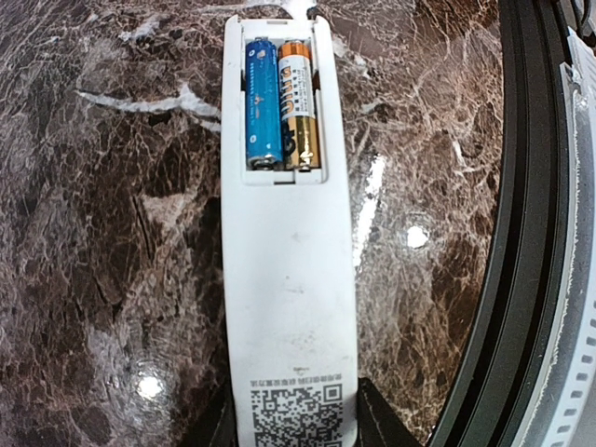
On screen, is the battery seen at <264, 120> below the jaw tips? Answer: no
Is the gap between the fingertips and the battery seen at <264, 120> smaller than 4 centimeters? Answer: no
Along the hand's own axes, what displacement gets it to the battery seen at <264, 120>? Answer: left: 1.0 centimeters, up: 7.8 centimeters, forward: 2.9 centimeters
